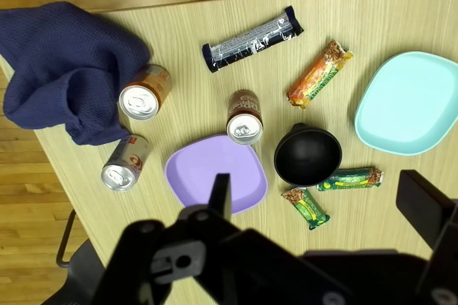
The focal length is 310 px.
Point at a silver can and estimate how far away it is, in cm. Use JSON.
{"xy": [126, 161], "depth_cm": 50.3}
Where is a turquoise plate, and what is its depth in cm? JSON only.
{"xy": [412, 104], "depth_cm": 56.7}
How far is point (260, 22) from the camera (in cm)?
48.9
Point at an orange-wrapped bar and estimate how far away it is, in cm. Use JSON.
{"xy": [319, 74], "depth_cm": 50.5}
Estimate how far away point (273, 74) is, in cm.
53.1
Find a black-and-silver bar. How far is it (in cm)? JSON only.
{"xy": [253, 39], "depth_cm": 48.4}
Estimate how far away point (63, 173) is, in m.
0.609
